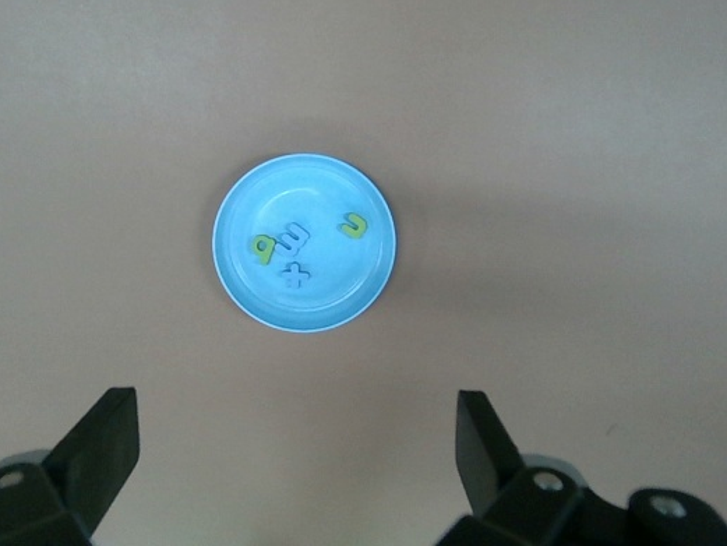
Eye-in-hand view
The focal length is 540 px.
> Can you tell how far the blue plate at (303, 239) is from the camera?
611mm
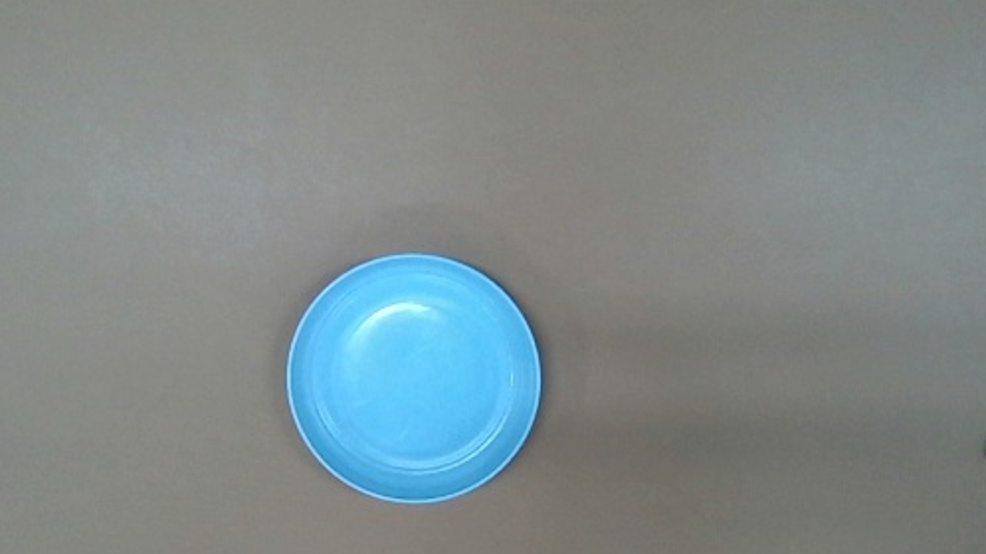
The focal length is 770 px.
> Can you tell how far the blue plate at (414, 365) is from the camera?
624mm
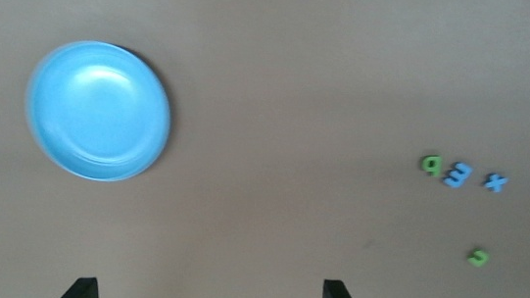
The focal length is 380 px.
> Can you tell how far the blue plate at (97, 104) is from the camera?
553mm
